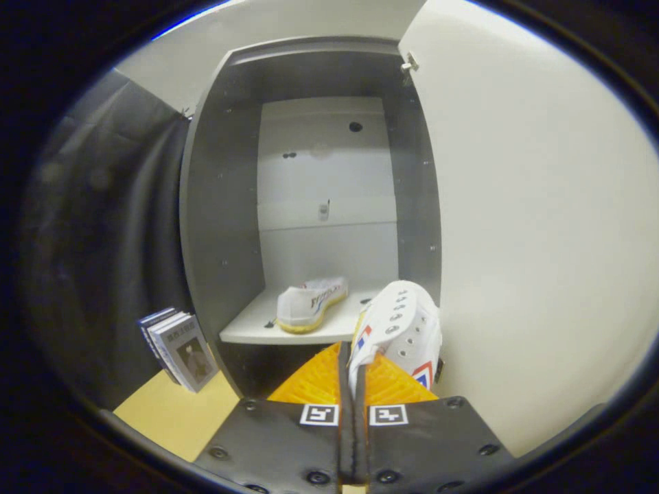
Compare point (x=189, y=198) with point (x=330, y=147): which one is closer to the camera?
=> Point (x=189, y=198).
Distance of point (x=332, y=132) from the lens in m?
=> Roughly 0.520 meters.
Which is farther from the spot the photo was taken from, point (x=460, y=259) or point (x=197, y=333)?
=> Point (x=197, y=333).
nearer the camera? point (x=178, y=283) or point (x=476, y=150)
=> Point (x=476, y=150).
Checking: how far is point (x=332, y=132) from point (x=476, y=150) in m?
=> Roughly 0.441 meters.
